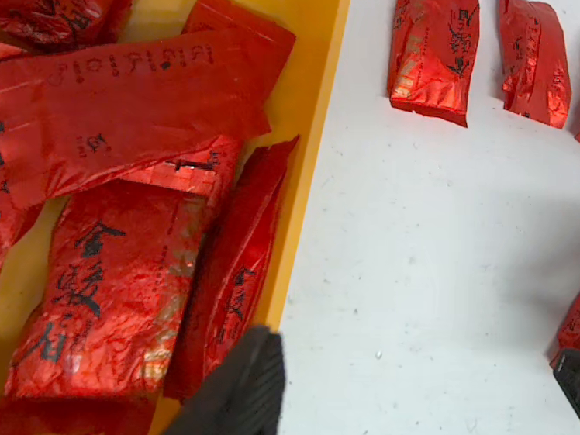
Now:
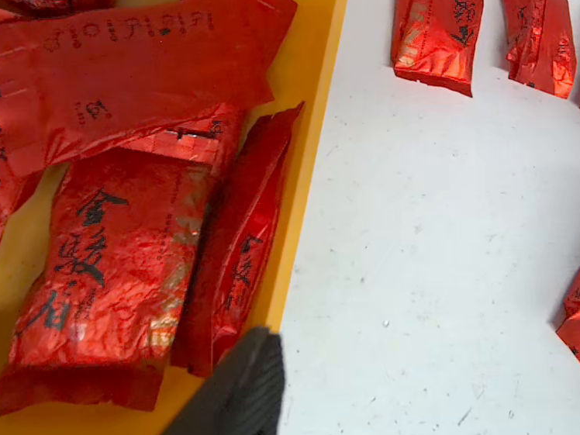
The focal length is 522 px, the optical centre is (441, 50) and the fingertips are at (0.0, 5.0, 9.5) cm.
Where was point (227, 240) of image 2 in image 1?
[221, 272]
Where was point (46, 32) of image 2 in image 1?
[51, 67]
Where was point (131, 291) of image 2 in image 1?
[126, 323]
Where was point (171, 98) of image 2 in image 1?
[170, 131]
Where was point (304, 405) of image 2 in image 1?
out of view
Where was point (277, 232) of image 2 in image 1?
[271, 263]
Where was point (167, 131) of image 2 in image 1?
[165, 163]
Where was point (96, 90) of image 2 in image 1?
[97, 123]
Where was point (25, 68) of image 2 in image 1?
[30, 102]
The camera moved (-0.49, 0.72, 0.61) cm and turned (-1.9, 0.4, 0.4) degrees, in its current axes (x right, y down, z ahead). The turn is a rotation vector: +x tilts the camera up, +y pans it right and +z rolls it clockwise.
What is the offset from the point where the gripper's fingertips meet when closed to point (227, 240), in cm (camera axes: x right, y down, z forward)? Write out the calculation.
In image 1: (221, 272)
Lens distortion: small, but non-square pixels can throw off triangulation
Depth: about 20.6 cm
Right of the camera: about -8.4 cm
Down from the camera: about 7.0 cm
Offset = (right, down, depth) - fingertips = (-8.4, 7.0, 20.6) - (0.0, 5.0, 9.5) = (-8.4, 2.0, 11.1) cm
Between the fingers? no
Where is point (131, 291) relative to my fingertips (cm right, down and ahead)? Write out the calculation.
In image 1: (126, 323)
Lens distortion: small, but non-square pixels can throw off triangulation
Depth: about 19.9 cm
Right of the camera: about -11.8 cm
Down from the camera: about 8.6 cm
Offset = (right, down, depth) - fingertips = (-11.8, 8.6, 19.9) - (0.0, 5.0, 9.5) = (-11.8, 3.6, 10.4) cm
Between the fingers? no
